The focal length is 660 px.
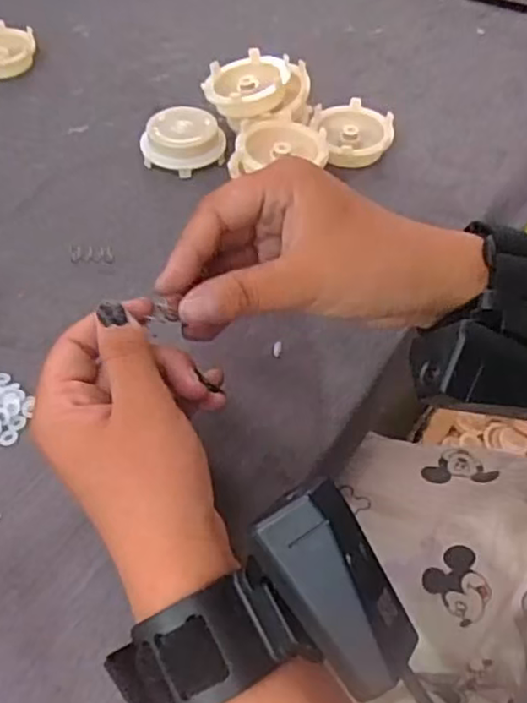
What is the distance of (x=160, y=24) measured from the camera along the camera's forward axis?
0.591 metres

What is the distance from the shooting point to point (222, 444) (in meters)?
0.318

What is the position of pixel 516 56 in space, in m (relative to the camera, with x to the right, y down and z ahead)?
(0.214, -0.247, 0.583)

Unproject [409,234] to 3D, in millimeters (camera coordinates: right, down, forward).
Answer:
(61, -48, 284)

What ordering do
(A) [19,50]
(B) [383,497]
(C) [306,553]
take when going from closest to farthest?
1. (C) [306,553]
2. (B) [383,497]
3. (A) [19,50]

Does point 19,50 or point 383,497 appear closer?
point 383,497

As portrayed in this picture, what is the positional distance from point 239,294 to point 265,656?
14.0 cm

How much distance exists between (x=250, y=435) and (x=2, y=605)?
13.4 centimetres

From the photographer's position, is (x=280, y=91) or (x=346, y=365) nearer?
(x=346, y=365)

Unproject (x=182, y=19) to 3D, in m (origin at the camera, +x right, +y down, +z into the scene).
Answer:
(-0.072, -0.290, 0.603)

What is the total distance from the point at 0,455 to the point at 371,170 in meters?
0.311

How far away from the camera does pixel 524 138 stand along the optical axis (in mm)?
506

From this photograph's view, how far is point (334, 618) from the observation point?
8.45 inches

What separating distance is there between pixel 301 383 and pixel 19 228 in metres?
0.213

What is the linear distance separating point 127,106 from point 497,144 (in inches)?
10.97

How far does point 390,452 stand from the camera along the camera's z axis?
42.9 centimetres

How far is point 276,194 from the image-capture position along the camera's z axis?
10.98 inches

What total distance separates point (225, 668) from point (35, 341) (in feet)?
0.713

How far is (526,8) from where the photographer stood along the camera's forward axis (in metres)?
0.631

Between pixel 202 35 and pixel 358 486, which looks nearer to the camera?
pixel 358 486

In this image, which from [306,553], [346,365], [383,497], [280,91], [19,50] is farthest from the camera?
[19,50]

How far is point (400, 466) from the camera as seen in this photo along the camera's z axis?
420mm

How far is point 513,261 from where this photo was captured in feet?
0.935
